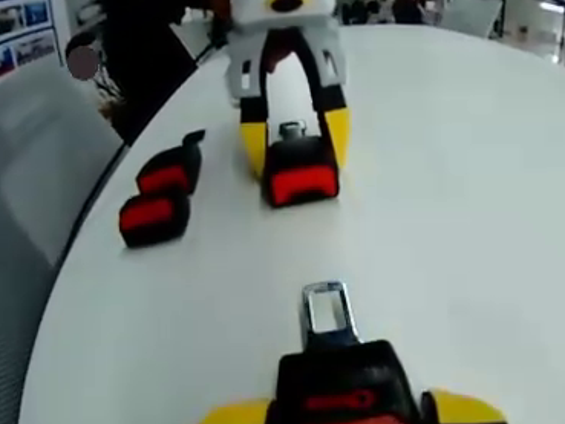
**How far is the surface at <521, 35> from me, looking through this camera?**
155.5in

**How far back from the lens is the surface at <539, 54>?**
150.4in

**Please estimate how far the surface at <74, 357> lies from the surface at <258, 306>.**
4.9in

